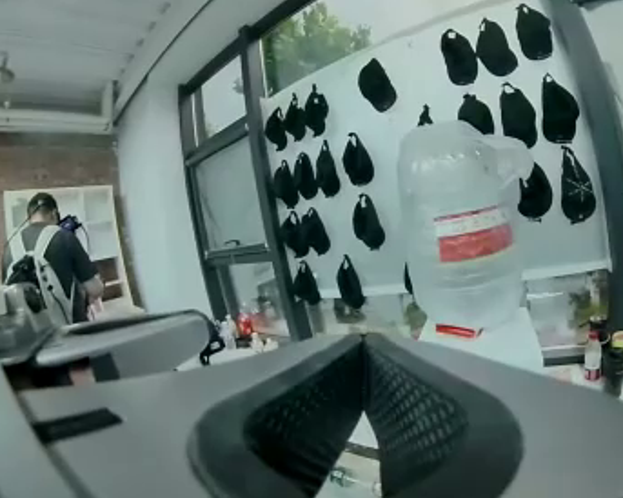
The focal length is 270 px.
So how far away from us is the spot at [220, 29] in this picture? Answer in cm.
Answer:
154.5
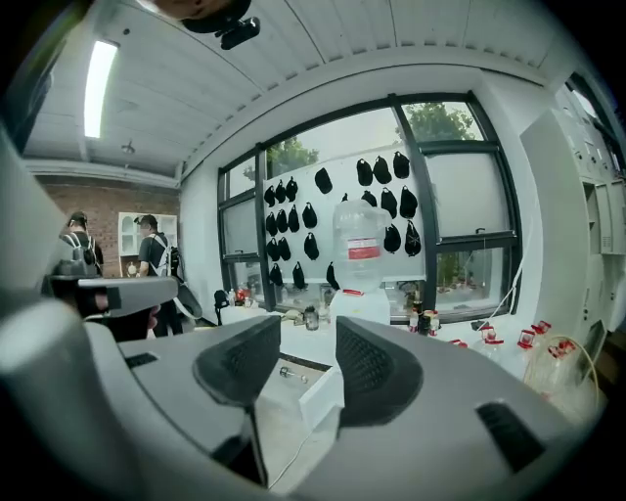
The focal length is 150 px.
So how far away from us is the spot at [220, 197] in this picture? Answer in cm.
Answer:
208.3
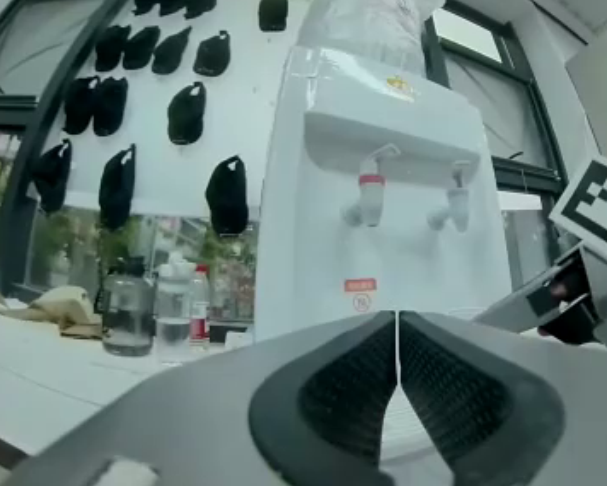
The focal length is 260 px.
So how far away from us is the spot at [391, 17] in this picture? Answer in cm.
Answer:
32.5
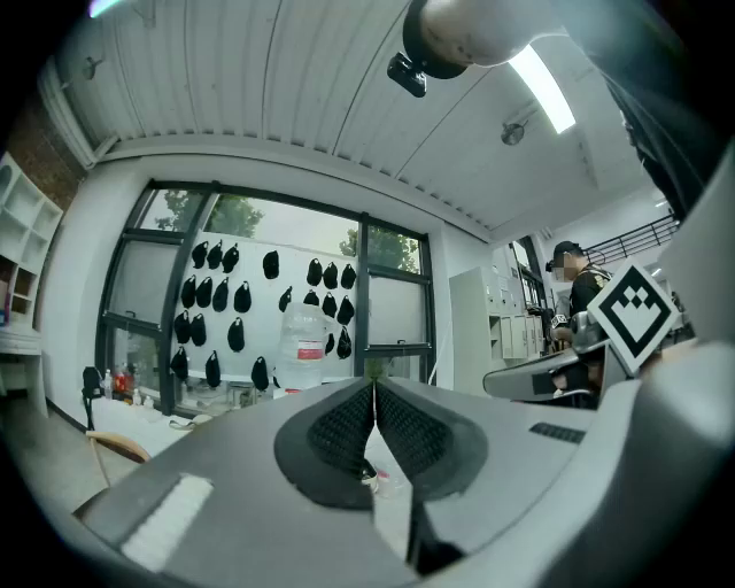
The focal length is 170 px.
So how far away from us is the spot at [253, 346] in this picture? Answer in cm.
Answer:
123.3
